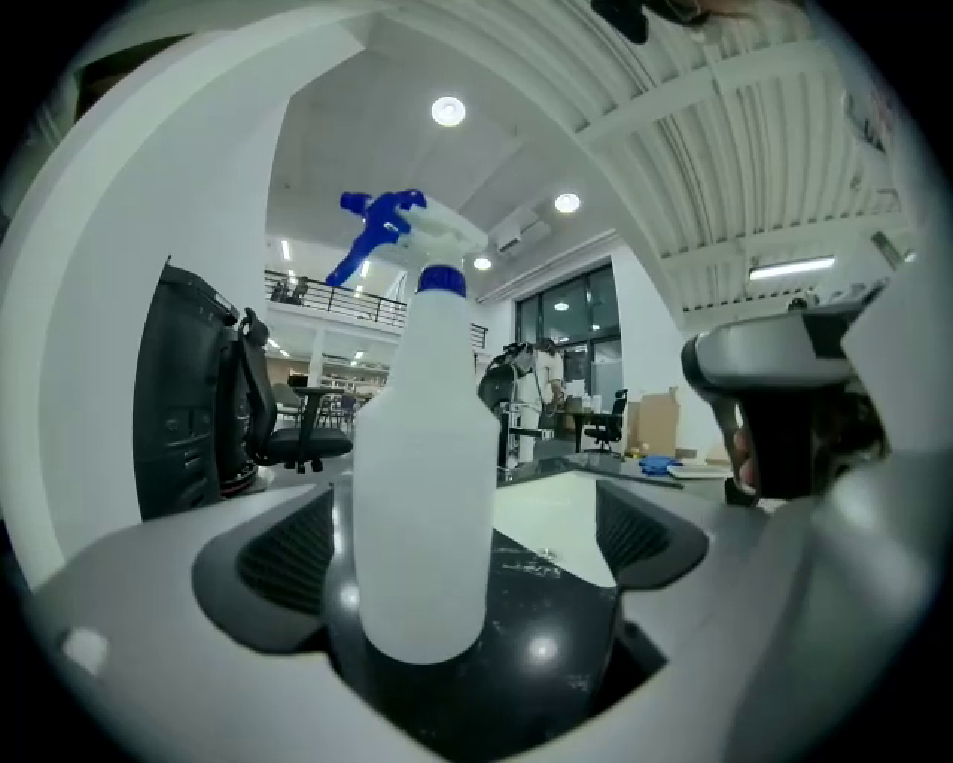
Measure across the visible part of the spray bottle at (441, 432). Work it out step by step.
Real size: about 7.2 cm
Edges: (356, 428), (498, 436)
Size in the image = sqrt((498 - 356)^2 + (436 - 428)^2) = 142 px
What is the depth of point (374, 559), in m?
0.087
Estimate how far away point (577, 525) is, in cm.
24.1
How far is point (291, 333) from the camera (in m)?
4.436
